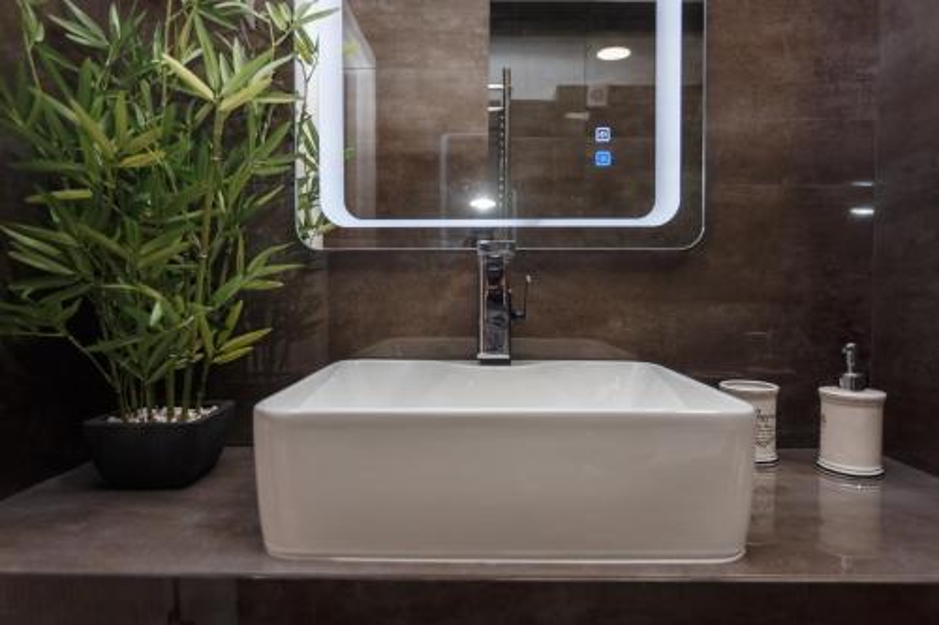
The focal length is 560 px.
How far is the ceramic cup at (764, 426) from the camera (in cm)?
80.7
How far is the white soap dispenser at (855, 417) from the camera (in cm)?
77.5
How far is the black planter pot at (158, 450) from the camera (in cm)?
74.1
